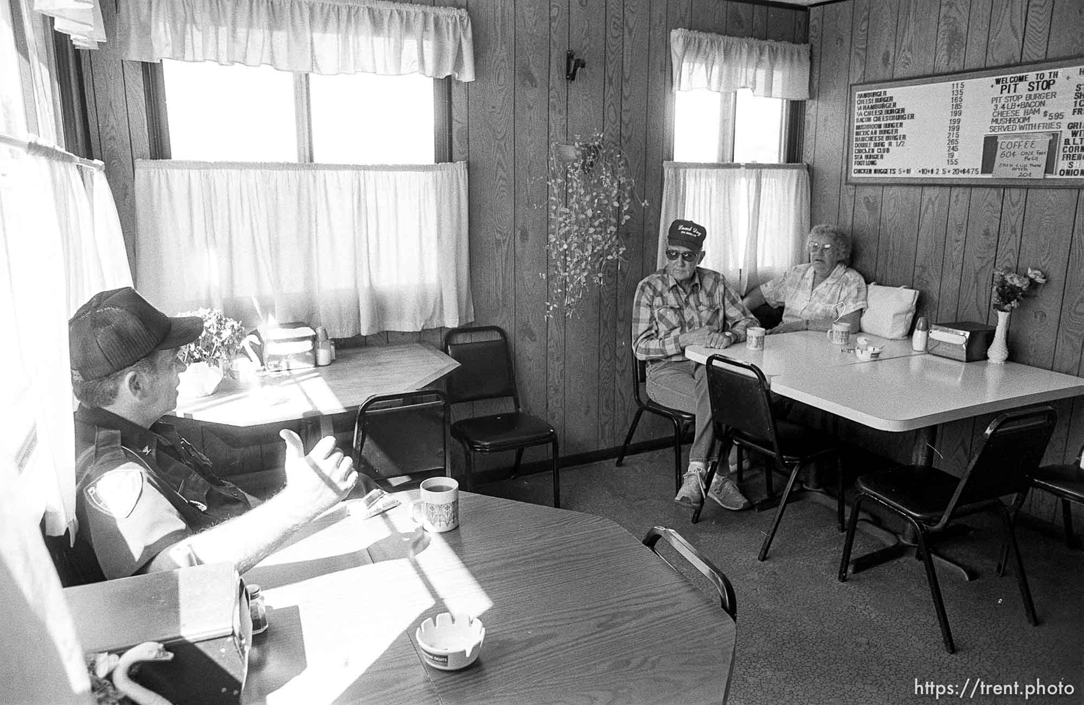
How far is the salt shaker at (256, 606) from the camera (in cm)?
135.2
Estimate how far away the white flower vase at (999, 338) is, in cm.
355.1
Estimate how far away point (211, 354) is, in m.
2.924
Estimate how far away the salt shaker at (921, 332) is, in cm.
371.5
